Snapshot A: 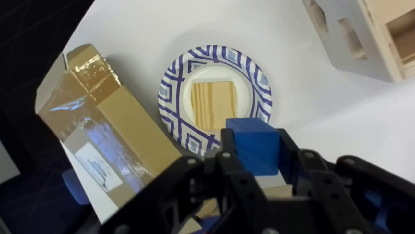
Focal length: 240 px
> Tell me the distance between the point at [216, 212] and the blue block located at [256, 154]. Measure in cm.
22.0cm
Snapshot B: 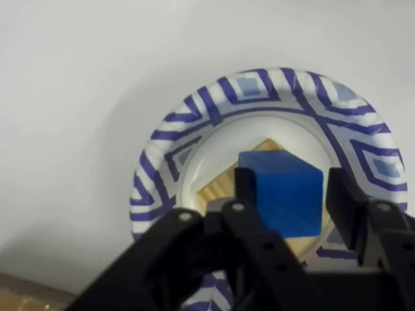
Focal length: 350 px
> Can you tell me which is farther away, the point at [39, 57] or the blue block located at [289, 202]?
The point at [39, 57]
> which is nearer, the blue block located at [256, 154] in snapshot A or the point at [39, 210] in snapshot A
The blue block located at [256, 154] in snapshot A
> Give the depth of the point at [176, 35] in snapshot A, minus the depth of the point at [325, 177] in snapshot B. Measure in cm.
11.1cm
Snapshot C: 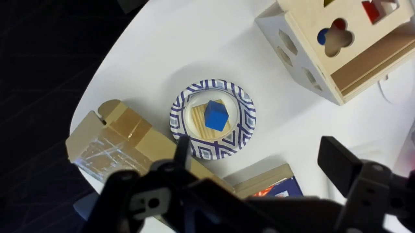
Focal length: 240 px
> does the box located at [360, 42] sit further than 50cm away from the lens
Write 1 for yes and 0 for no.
0
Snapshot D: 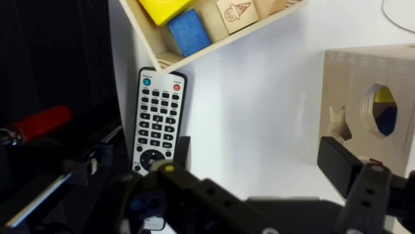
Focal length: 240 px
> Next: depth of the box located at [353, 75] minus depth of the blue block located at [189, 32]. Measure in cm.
-4.1cm
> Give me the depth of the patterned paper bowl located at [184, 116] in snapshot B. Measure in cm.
17.2cm
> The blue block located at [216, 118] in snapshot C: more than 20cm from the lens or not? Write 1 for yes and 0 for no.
1
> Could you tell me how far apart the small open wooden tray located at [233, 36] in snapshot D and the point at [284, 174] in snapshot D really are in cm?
18.9cm
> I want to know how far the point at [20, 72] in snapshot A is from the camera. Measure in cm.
126.2cm
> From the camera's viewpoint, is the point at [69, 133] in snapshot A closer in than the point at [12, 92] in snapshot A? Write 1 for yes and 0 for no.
1
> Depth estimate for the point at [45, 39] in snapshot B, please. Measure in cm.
19.9cm
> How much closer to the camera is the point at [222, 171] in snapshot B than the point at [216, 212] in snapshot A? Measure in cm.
12.6cm
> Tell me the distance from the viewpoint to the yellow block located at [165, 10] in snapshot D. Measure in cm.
21.7cm
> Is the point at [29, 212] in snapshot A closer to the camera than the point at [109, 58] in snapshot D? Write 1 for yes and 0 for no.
0
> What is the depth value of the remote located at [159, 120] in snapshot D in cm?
25.7cm
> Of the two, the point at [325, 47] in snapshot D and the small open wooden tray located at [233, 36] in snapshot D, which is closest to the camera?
The small open wooden tray located at [233, 36] in snapshot D
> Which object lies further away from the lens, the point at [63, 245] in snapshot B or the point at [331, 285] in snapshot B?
The point at [63, 245] in snapshot B
